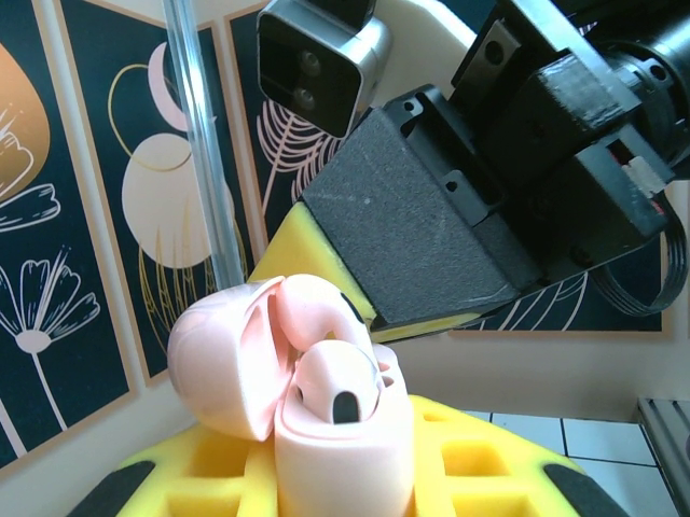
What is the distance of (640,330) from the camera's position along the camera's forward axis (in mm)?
640

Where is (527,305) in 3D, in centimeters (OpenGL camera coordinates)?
(30.2, -7.3, -69.5)

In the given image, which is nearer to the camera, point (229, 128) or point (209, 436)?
point (209, 436)

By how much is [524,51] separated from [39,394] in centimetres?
67.7

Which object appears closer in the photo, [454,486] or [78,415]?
[454,486]

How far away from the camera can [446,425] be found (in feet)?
0.244

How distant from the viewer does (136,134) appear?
0.726m

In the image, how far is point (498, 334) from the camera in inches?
28.57

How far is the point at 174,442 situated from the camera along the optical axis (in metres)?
0.069

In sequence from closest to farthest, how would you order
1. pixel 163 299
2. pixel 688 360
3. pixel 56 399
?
pixel 56 399, pixel 688 360, pixel 163 299

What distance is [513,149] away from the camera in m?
0.107

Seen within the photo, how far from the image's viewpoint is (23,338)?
54.5cm

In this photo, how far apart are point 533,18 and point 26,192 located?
65.6cm

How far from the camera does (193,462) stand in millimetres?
64

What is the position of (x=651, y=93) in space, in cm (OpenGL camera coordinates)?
(9.5, 5.1, -12.9)

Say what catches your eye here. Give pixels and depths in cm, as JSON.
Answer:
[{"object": "pale pink earbud", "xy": [335, 388], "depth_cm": 5.9}, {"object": "pink case", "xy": [343, 460], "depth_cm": 5.4}]

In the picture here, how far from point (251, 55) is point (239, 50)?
0.028m
